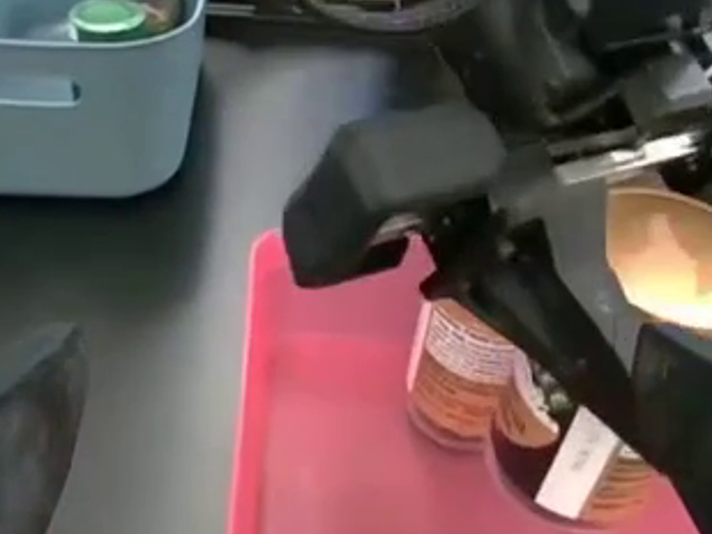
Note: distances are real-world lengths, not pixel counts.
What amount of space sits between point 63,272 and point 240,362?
0.122m

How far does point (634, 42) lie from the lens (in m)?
0.193

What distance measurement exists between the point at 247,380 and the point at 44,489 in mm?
210

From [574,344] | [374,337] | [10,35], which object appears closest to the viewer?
[574,344]

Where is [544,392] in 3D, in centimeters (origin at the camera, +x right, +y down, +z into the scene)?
(5.6, 3.7, 23.2)

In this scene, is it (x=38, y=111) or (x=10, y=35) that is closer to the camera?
(x=38, y=111)

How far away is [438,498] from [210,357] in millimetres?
134

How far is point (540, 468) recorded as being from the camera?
24.6 cm

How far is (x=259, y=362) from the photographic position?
1.130 ft

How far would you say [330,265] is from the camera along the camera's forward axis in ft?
0.651

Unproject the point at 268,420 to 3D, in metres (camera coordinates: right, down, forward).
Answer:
(-0.043, 0.073, 0.362)

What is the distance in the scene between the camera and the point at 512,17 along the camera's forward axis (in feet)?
0.662

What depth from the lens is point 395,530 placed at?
0.329 metres

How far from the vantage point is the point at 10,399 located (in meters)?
0.081

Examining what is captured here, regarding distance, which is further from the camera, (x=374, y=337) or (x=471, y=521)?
(x=374, y=337)

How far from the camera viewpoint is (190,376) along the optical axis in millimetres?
380

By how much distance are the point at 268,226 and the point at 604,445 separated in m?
0.288
